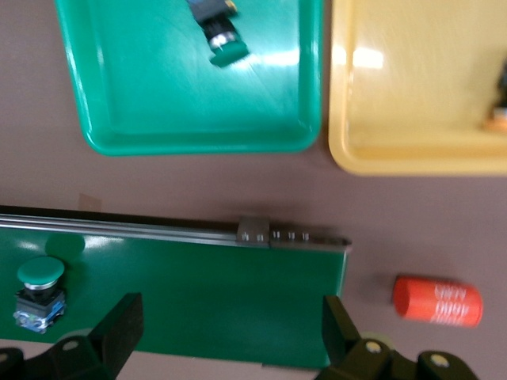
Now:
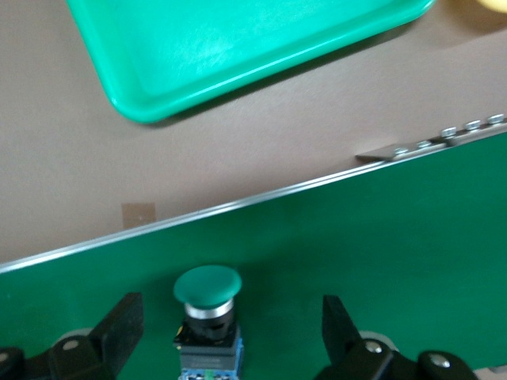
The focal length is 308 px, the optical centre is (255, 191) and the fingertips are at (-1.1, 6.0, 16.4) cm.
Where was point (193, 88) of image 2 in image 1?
[144, 142]
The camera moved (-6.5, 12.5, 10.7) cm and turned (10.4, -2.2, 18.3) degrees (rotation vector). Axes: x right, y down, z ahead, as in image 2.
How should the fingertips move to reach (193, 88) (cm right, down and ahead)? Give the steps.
In image 1: (144, 142)
Lens distortion: small
Corrected for the turn = (144, 142) rotated by (-10.4, 2.2, -18.3) degrees = (156, 232)
Disparity in y = 232 − 88 = 144 px
Pixels from centre = 232 − 191 = 41 px
Depth = (focal length × move down − pixels from centre × move ahead) ÷ disparity = (308 × 12.5 − 41 × 10.7) ÷ 144 = (3850 − 438.7) ÷ 144 = 3411.3 ÷ 144 = 23.7 cm
Right of the camera = (x − centre x) × depth ÷ focal length = (193 − 255) × 23.7 ÷ 308 = -4.8 cm
Down from the camera = (y − centre y) × depth ÷ focal length = (88 − 191) × 23.7 ÷ 308 = -7.9 cm
From the fingertips = (right, down, depth) − fingertips = (-4.8, -7.9, 23.7) − (-1.1, 6.0, 16.4) = (-3.7, -13.9, 7.3) cm
Would the fingertips close on that exact spot? no
